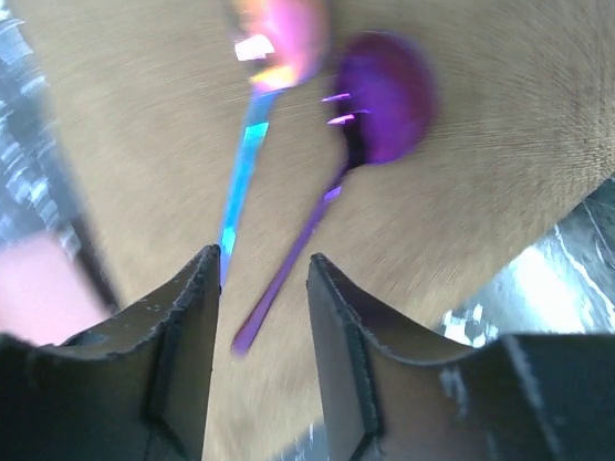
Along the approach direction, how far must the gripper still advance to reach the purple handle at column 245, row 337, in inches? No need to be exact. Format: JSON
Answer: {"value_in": 1}
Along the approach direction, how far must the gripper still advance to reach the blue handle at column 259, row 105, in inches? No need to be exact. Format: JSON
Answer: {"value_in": 3}
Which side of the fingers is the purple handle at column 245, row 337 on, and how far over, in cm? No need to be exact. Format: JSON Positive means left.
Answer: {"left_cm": 1}
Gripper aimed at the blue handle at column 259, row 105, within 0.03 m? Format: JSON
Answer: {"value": true}
